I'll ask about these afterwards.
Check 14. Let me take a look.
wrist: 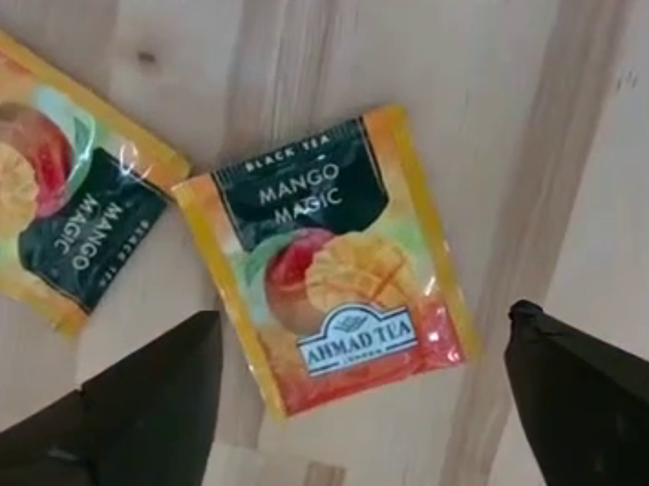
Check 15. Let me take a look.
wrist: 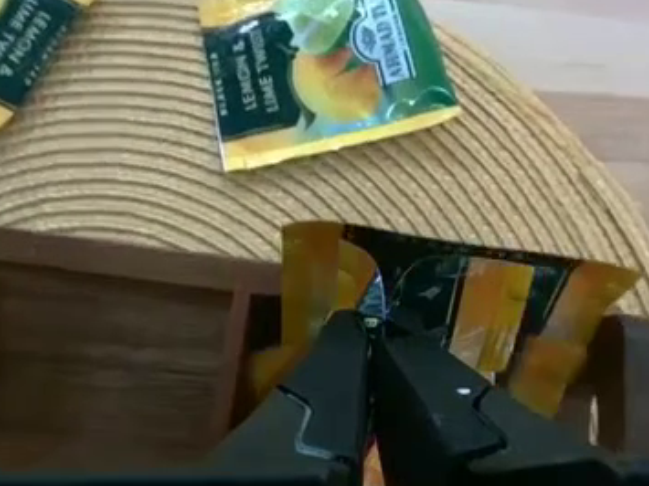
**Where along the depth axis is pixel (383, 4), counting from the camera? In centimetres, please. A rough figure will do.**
19 centimetres

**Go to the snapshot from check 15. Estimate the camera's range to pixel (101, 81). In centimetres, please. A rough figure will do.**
20 centimetres

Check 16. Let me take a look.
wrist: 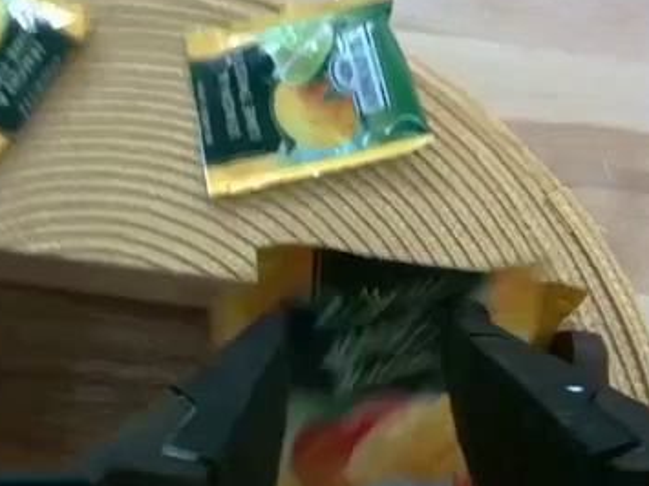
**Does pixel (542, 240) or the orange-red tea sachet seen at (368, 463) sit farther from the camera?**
pixel (542, 240)

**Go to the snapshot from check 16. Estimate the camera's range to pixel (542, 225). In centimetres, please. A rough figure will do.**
20 centimetres

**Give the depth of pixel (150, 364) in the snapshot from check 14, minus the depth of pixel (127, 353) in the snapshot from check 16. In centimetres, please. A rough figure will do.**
-9 centimetres

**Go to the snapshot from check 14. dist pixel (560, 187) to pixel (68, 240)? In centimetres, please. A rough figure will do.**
14 centimetres

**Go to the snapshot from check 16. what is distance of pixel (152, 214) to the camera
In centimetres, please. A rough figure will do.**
20 centimetres

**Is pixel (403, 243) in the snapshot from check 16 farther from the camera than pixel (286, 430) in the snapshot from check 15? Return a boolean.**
true

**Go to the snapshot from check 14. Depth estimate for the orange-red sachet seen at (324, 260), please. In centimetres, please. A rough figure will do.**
17 centimetres

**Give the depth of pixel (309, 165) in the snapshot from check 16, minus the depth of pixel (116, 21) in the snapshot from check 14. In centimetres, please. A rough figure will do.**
4 centimetres

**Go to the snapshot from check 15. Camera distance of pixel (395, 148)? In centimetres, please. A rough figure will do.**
19 centimetres

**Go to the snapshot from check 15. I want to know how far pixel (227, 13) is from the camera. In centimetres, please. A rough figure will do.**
20 centimetres

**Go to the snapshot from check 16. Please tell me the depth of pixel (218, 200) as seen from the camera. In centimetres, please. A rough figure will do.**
20 centimetres

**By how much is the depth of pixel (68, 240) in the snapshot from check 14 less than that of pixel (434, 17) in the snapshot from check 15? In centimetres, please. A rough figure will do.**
4 centimetres

